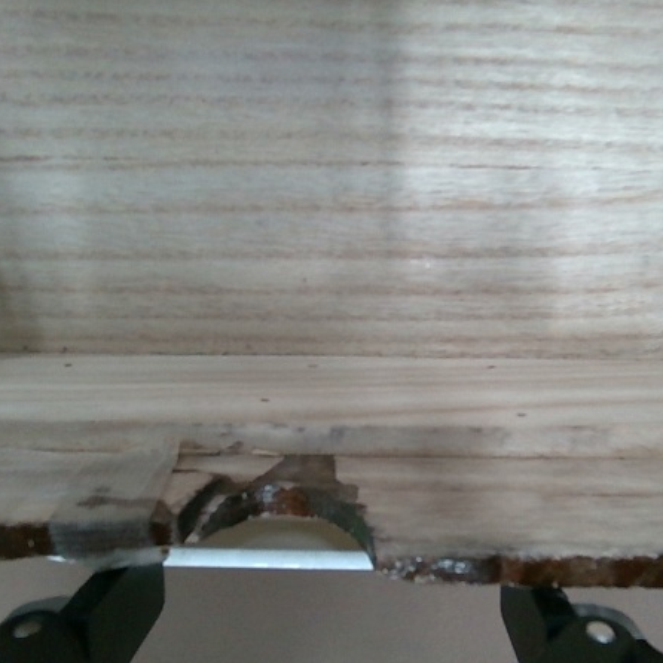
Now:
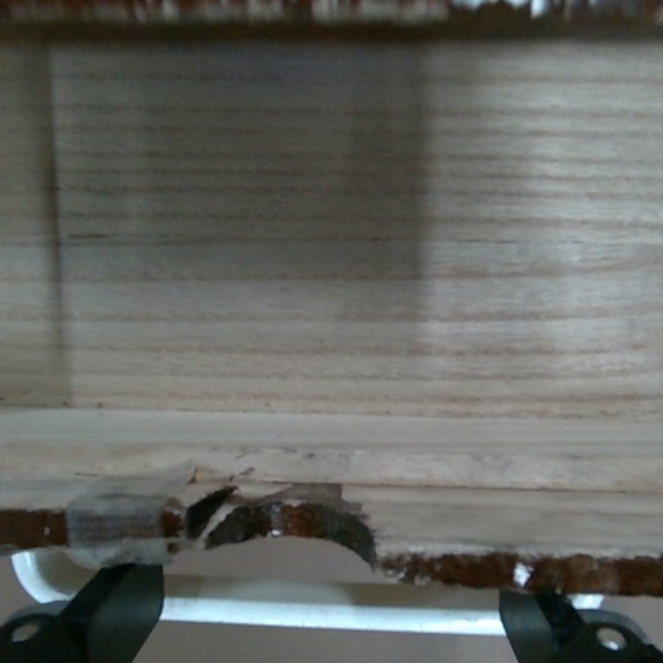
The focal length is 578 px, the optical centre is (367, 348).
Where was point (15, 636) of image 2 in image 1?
on the gripper
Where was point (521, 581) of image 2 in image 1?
on the gripper
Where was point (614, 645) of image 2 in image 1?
on the gripper
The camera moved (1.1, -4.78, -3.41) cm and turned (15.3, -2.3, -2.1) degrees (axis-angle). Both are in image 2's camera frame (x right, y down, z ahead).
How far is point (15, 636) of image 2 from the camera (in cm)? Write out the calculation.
Match in image 1: it moves with the camera, so can't triangulate
Depth by eye ≈ 10.2 cm
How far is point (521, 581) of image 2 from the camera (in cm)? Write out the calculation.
Match in image 1: it moves with the camera, so can't triangulate
Depth by eye ≈ 9.2 cm
